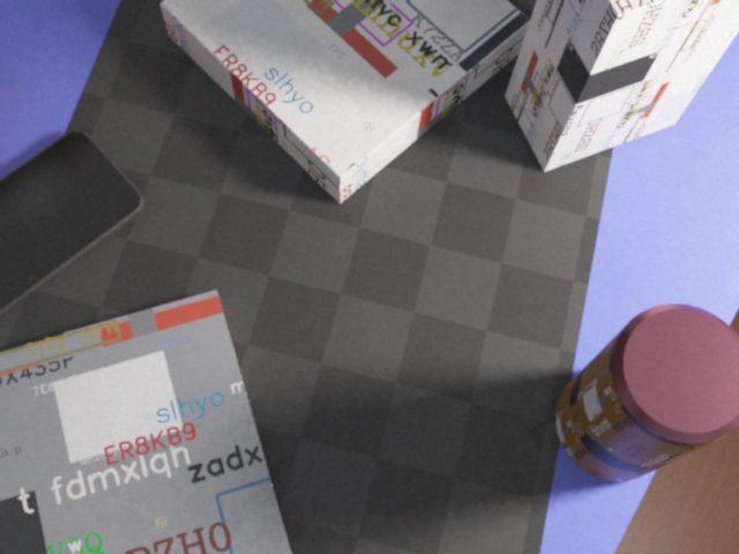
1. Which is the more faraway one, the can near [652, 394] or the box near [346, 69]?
The box is further.
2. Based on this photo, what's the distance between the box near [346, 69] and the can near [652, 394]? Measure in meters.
Just about 0.274 m.
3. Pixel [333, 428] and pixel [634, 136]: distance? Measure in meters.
~0.267 m
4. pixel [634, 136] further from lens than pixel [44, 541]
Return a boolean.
true
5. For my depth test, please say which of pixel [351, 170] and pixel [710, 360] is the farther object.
Pixel [351, 170] sits farther back.
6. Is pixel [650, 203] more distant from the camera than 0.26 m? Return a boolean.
true
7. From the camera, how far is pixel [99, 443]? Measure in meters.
That's 0.515 m.
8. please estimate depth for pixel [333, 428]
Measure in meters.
Its depth is about 0.534 m.
